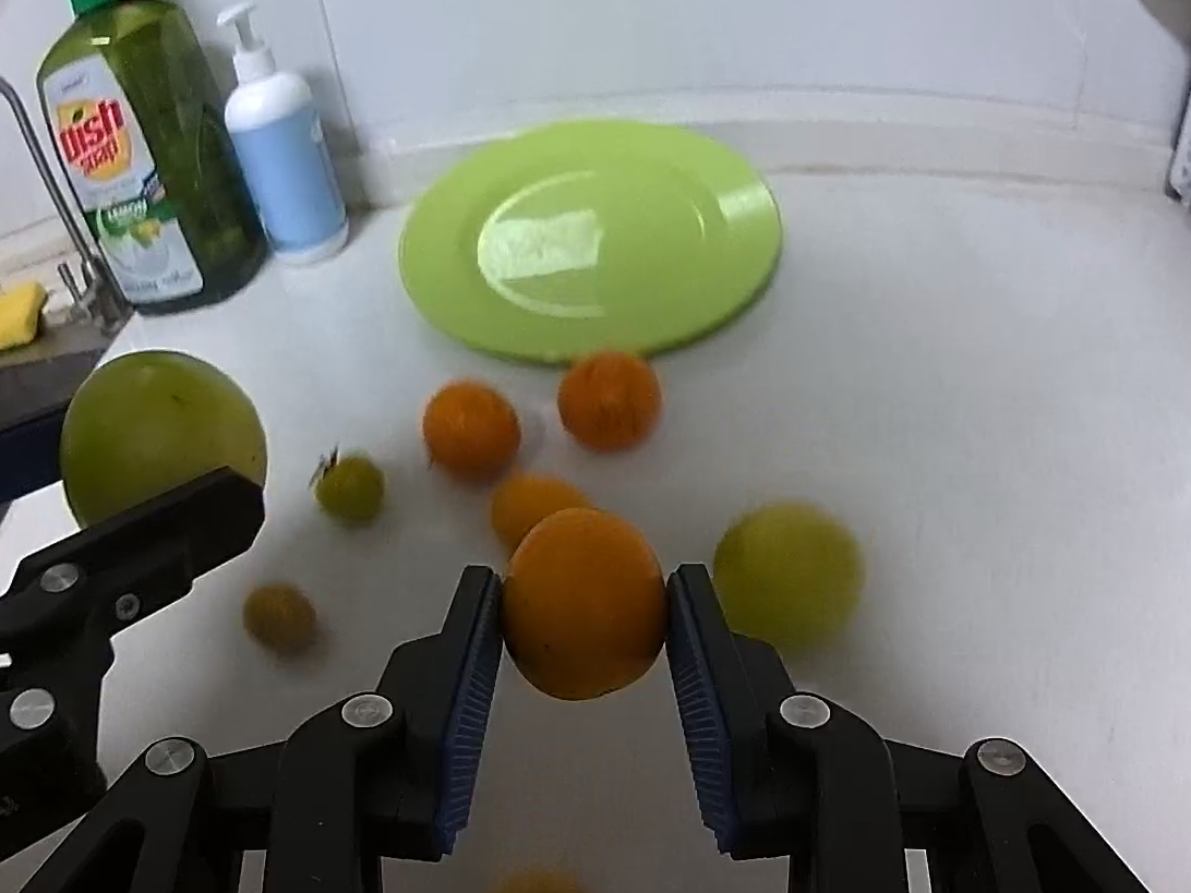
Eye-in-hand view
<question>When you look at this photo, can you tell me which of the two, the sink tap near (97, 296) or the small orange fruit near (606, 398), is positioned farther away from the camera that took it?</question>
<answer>sink tap</answer>
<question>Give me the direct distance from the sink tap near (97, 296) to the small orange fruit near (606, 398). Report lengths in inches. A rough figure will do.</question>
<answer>17</answer>
